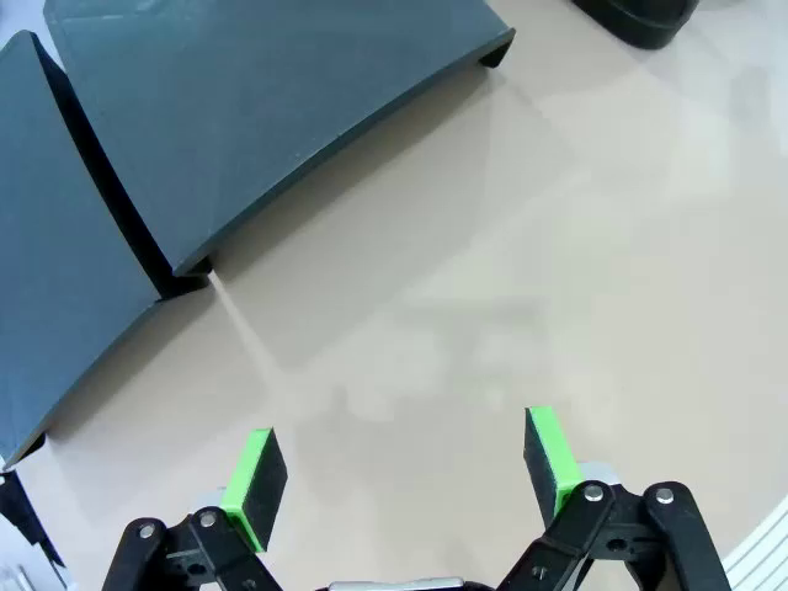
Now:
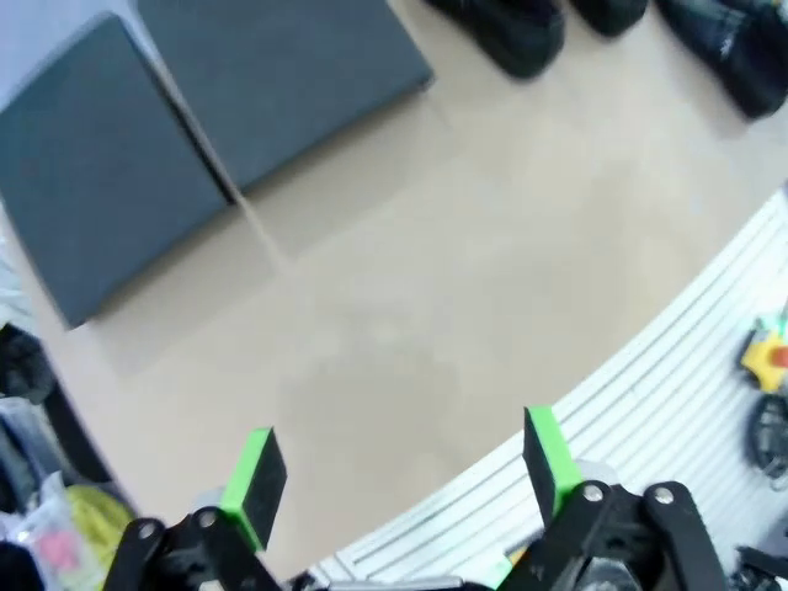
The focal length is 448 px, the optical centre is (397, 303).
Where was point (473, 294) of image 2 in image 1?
[602, 421]
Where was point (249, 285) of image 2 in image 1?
[231, 413]
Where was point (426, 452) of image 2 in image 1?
out of view
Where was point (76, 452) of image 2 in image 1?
hidden
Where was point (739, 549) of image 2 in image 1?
out of view
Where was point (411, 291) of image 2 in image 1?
[497, 423]
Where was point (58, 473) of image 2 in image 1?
hidden
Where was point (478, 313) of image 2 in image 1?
[610, 451]
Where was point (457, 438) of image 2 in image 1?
out of view
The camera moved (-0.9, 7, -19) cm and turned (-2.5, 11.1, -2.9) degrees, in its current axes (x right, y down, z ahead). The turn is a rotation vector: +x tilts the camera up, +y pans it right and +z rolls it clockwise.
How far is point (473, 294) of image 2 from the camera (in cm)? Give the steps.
Match in image 1: (602, 421)
Lens distortion: too large to triangulate
Depth: about 44.2 cm
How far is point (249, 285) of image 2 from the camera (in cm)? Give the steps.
Match in image 1: (231, 413)
Lens distortion: too large to triangulate
Depth: about 43.1 cm
